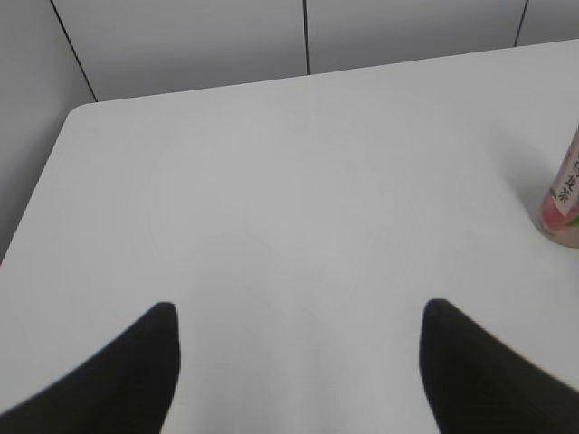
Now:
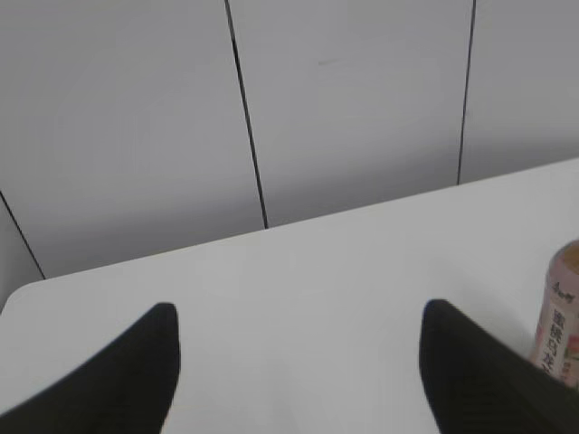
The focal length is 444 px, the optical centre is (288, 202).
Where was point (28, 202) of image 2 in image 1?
[81, 20]
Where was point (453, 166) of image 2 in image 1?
[513, 29]
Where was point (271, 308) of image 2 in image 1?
[309, 139]
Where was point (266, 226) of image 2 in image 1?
[309, 73]
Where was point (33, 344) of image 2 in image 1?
[92, 149]
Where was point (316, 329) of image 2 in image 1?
[349, 158]
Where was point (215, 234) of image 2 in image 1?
[258, 76]
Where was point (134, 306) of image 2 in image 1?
[181, 127]
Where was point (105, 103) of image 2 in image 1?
out of view
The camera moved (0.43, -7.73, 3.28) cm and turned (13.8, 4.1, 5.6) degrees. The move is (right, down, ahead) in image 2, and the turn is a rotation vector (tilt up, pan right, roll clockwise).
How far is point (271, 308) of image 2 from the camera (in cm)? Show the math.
Match in image 1: (309, 139)
Lens distortion: small
Without the rotation = (309, 139) rotated by (-13.8, -4.1, -5.6) degrees = (276, 246)
Shift in y = 246 − 308 = -62 px
Pixels from centre = 246 − 202 = 44 px
Depth = (focal length × move down − pixels from centre × move ahead) / shift = (444 × (-7.73) − 44 × 3.28) / (-62) = (-3432.12 − 144.32) / (-62) = -3576.44 / (-62) = 57.7 cm
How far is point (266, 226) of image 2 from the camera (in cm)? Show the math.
Match in image 1: (309, 73)
Lens distortion: small
Without the rotation = (309, 73) rotated by (-13.8, -4.1, -5.6) degrees = (270, 183)
Shift in y = 183 − 226 = -43 px
Pixels from centre = 183 − 202 = -19 px
Depth = (focal length × move down − pixels from centre × move ahead) / shift = (444 × (-7.73) − (-19) × 3.28) / (-43) = (-3432.12 − (-62.32)) / (-43) = -3369.8 / (-43) = 78.4 cm
